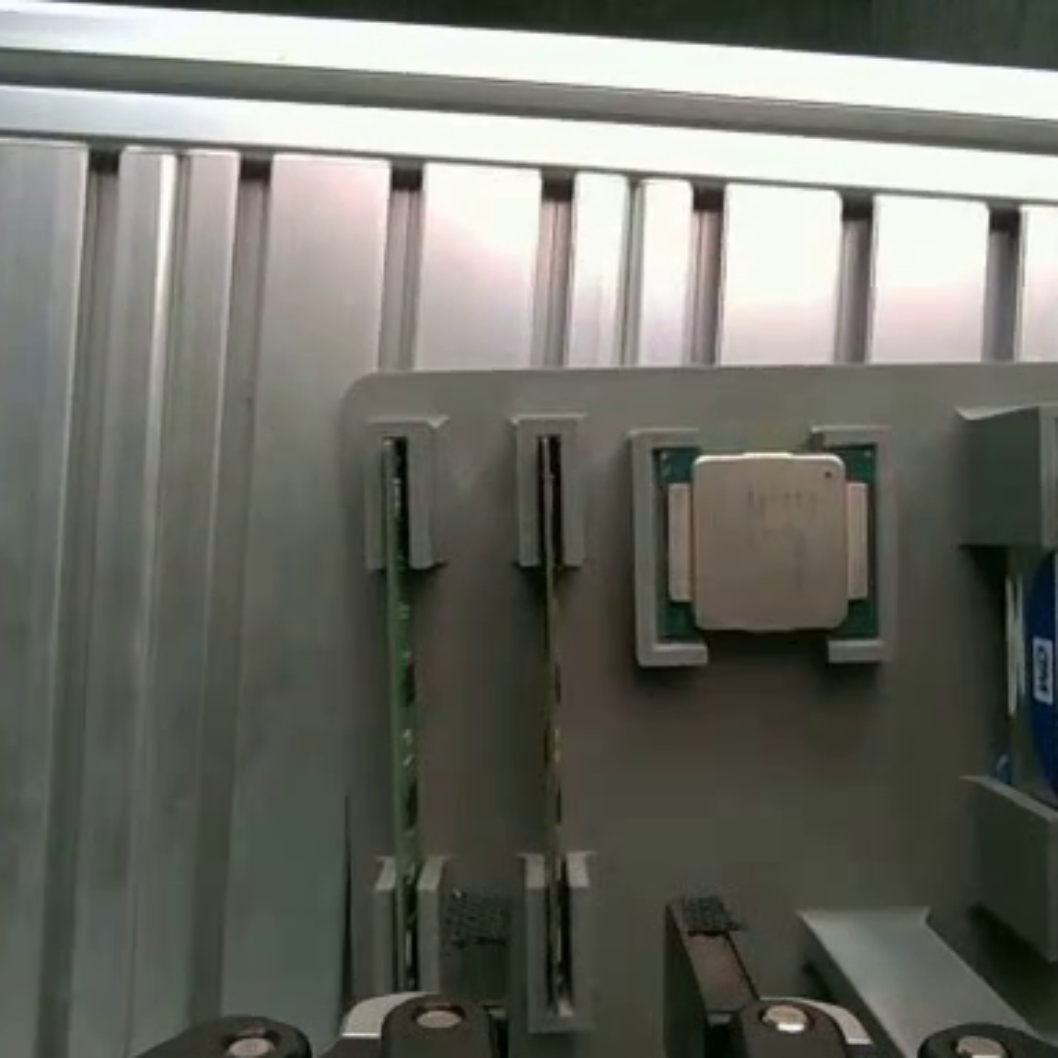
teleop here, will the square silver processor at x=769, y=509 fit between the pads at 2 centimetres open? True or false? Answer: false
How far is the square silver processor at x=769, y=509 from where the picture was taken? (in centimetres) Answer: It's 26.4 centimetres away.
